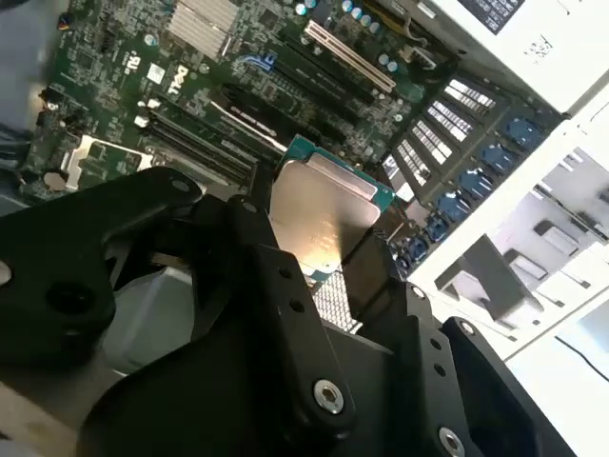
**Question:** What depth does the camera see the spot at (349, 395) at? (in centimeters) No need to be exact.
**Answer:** roughly 6 cm

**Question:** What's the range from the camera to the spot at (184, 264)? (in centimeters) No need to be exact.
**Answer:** roughly 10 cm

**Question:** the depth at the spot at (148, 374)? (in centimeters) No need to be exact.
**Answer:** roughly 6 cm

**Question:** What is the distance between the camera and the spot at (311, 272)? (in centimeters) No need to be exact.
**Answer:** roughly 16 cm

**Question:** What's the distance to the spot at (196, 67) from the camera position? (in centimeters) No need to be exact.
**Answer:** roughly 32 cm

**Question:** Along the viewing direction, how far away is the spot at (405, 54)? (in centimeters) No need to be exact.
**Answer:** roughly 31 cm

